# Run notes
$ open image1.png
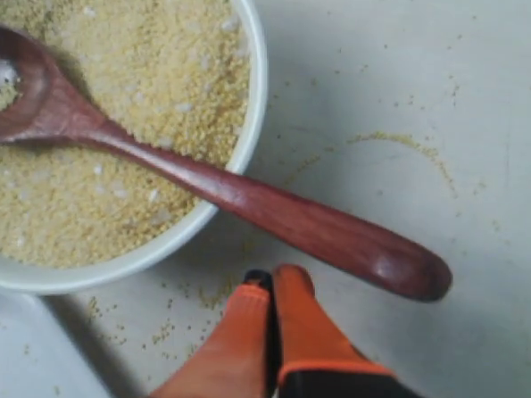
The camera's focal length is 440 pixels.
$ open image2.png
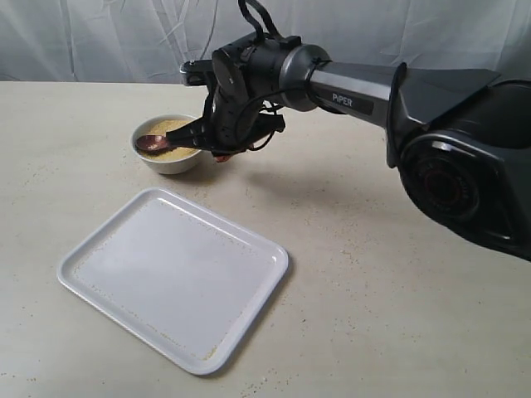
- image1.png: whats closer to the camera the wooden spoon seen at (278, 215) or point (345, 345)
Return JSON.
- {"answer": "point (345, 345)"}
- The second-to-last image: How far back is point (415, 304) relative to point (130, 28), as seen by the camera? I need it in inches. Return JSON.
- {"answer_in": 1.2}
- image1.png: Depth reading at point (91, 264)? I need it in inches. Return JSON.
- {"answer_in": 5.1}
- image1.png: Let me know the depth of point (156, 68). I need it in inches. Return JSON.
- {"answer_in": 5.2}
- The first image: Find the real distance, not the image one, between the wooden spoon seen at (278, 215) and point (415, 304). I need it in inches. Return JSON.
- {"answer_in": 3.3}
